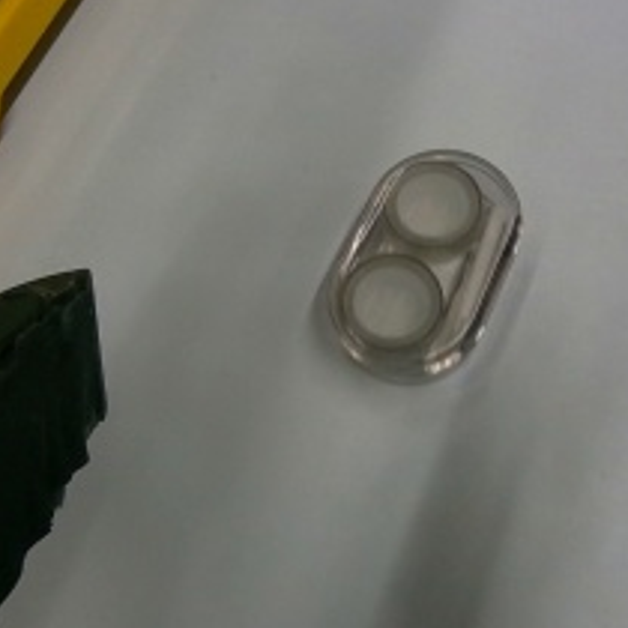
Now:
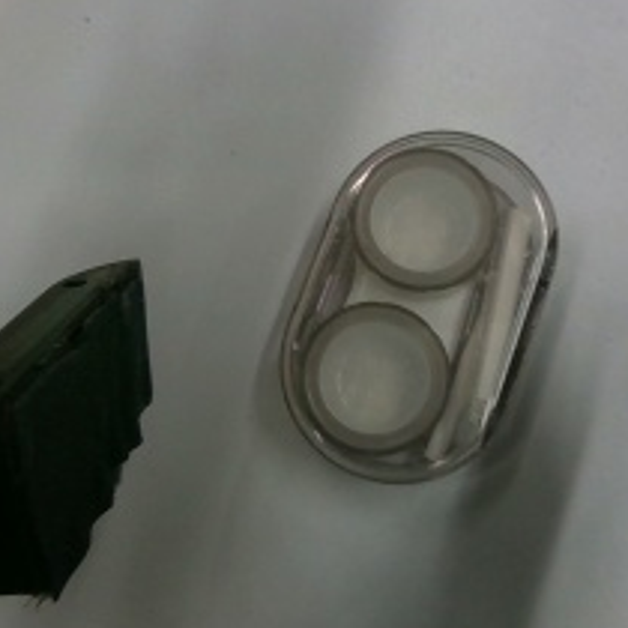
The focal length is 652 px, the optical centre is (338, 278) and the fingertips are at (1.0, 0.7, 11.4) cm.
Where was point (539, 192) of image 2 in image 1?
[513, 197]
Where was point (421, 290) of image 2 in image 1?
[427, 249]
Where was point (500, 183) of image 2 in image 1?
[487, 191]
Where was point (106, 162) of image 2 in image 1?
[221, 160]
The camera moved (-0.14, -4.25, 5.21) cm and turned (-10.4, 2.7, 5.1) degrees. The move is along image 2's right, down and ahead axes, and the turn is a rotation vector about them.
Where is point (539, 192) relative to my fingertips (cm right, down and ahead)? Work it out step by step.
In image 1: (513, 197)
Lens distortion: small
With the camera's turn undone = (513, 197) rotated by (10.4, -2.7, -5.1) degrees = (474, 60)
Disparity in y = 60 - 192 = -132 px
Pixels from centre = 60 - 278 = -218 px
Depth = (focal length * move down - pixels from centre * move ahead) / disparity = (652 * (-4.25) - (-218) * 5.21) / (-132) = (-2771 - (-1135.78)) / (-132) = -1635.22 / (-132) = 12.4 cm
Right of the camera = (x - centre x) * depth / focal length = (539 - 338) * 12.4 / 652 = 3.8 cm
Down from the camera = (y - centre y) * depth / focal length = (192 - 278) * 12.4 / 652 = -1.6 cm
Offset = (right, down, depth) - fingertips = (3.8, -1.6, 12.4) - (1.0, 0.7, 11.4) = (2.8, -2.3, 1.0) cm
If I closed now, would that point be between the fingertips? no
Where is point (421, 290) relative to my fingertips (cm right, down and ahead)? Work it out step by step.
In image 1: (427, 249)
Lens distortion: small
With the camera's turn undone = (427, 249) rotated by (10.4, -2.7, -5.1) degrees = (389, 122)
Disparity in y = 122 - 290 = -168 px
Pixels from centre = 122 - 278 = -156 px
Depth = (focal length * move down - pixels from centre * move ahead) / disparity = (652 * (-4.25) - (-156) * 5.21) / (-168) = (-2771 - (-812.76)) / (-168) = -1958.24 / (-168) = 11.7 cm
Right of the camera = (x - centre x) * depth / focal length = (421 - 338) * 11.7 / 652 = 1.5 cm
Down from the camera = (y - centre y) * depth / focal length = (290 - 278) * 11.7 / 652 = 0.2 cm
Offset = (right, down, depth) - fingertips = (1.5, 0.2, 11.7) - (1.0, 0.7, 11.4) = (0.5, -0.5, 0.3) cm
If I closed now, would that point be between the fingertips? yes
